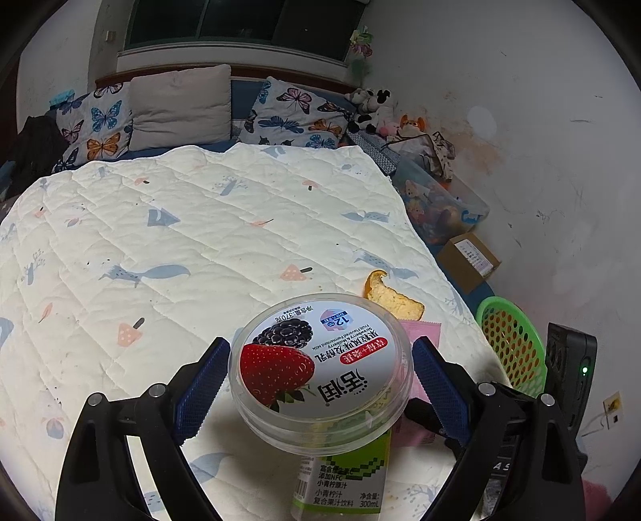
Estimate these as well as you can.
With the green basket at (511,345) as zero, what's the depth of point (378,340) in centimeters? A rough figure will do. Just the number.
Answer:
-32
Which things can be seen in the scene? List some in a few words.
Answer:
Bed, pillows, stuffed toys, plastic bin, cardboard box, green basket
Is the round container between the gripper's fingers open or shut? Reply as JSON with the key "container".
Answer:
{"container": "shut"}
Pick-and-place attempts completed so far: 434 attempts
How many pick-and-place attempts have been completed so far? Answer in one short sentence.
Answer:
So far, 434 attempts have been completed.
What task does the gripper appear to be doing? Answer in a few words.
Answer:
Holding a round-lidded container over a bed
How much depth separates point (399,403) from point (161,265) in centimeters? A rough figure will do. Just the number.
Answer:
12
